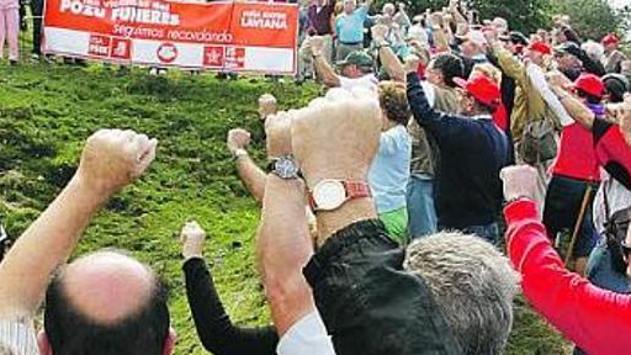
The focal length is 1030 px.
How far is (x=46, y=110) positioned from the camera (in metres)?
13.1

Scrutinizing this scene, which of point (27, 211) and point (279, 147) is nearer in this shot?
point (279, 147)

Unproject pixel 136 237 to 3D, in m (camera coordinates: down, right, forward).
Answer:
(0.61, -1.82, 10.42)

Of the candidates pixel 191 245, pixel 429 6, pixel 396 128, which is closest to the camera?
pixel 191 245

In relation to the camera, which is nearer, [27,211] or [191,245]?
[191,245]

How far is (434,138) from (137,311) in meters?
4.56

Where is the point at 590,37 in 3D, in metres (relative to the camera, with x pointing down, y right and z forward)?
(-5.05, 9.94, 37.72)

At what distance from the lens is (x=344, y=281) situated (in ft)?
5.54

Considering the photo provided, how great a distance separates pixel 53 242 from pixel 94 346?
77 centimetres

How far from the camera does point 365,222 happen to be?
5.87ft

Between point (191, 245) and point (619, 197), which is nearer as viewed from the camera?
point (191, 245)

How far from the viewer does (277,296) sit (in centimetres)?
229

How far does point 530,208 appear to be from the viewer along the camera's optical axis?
326 centimetres

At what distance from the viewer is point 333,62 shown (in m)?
17.4

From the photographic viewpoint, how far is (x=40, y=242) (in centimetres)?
293

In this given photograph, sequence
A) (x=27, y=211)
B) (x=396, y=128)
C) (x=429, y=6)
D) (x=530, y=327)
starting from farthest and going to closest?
(x=429, y=6) > (x=27, y=211) > (x=530, y=327) > (x=396, y=128)

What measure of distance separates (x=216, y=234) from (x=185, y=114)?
13.1ft

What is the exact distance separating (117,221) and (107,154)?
8004mm

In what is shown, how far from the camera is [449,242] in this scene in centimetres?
284

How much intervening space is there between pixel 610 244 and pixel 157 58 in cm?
1205

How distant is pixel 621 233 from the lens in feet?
15.1

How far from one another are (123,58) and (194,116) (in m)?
2.43

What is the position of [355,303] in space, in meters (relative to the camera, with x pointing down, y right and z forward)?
(0.20, 0.06, 1.67)
